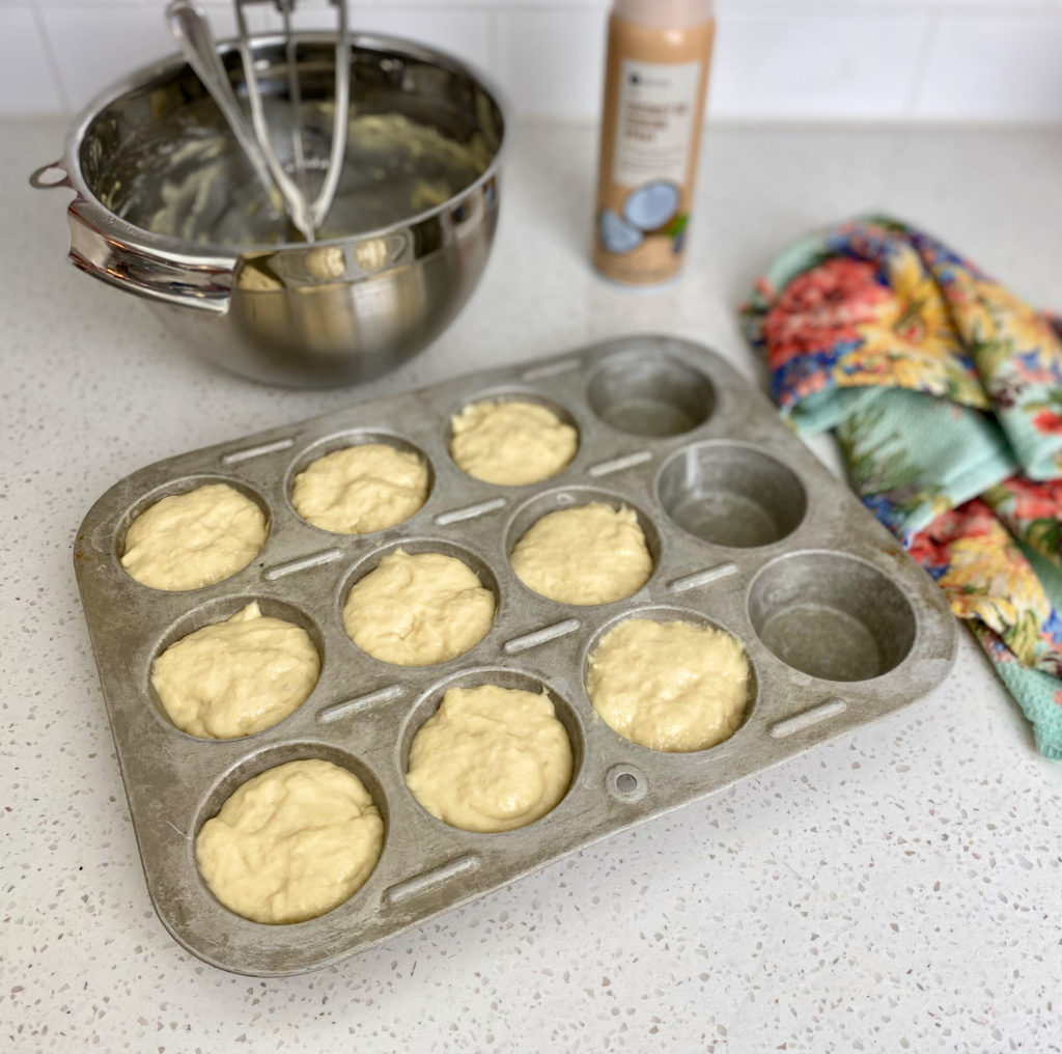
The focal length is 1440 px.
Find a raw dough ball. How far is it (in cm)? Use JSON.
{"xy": [291, 841], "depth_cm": 54.5}
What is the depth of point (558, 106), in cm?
94.9
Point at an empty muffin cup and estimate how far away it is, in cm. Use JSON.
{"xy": [832, 615], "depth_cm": 66.0}
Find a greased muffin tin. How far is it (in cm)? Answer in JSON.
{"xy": [367, 712], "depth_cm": 57.5}
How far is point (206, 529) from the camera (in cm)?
63.8
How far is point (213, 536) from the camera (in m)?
0.637
